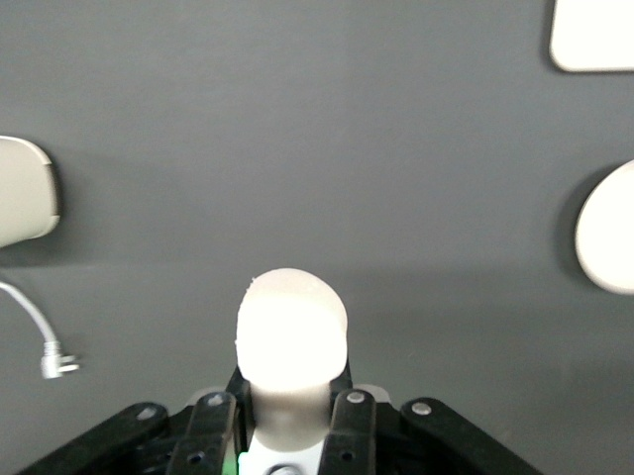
I need to know: is the tray seen at 592,35 over 0.2 m from the camera?
=> Yes.
I want the one farther from the camera, the plate seen at 606,240 or the bun seen at 291,332. Use a full sentence.
=> Depth comparison of the plate seen at 606,240 and the bun seen at 291,332: the farther is the plate.
The surface at 277,179 is how far from the camera? Use a full sentence.
=> Relative to the camera, the surface at 277,179 sits at a depth of 0.539 m.
What depth would a depth sensor at the camera report for the surface at 152,386? Use a full sentence.
=> In camera coordinates, the surface at 152,386 has a depth of 0.615 m.
Which is further off, the surface at 40,52 or the surface at 525,435? Use a full sentence.
=> Ranking the surface at 40,52 and the surface at 525,435 by depth, the farther comes out as the surface at 525,435.
If I'm looking through this camera, how far away is the surface at 264,334? Use a full sentence.
=> Along the camera's viewing axis, the surface at 264,334 is 0.131 m out.
Does the gap between the lens and the surface at 494,70 exceed 1 m?
=> No.
